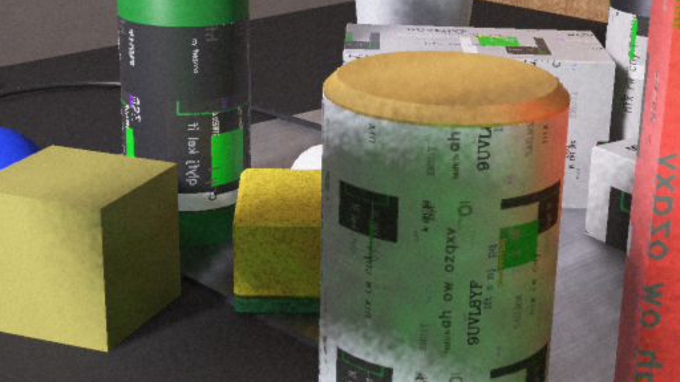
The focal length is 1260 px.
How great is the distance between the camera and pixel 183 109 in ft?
1.69

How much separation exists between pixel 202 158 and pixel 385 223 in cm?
18.4

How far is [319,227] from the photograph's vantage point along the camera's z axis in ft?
1.52

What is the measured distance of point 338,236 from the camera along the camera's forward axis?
0.37 metres

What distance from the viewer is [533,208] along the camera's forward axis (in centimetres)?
35.9

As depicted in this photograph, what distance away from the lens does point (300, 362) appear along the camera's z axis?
444 mm

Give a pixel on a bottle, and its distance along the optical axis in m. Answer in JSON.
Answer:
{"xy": [186, 45], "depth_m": 0.507}

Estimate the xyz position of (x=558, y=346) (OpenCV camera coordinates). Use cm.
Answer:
(7.9, 5.6, 45.0)

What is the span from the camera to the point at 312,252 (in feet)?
1.53

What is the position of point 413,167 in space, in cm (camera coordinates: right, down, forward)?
(2.0, -0.6, 34.7)

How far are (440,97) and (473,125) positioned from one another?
0.01 m

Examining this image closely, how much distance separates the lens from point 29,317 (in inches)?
18.03

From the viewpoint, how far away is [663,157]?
0.34 meters

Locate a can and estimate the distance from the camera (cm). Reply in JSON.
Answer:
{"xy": [438, 247], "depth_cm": 35.3}

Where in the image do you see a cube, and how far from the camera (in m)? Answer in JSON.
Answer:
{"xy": [75, 246], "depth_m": 0.441}
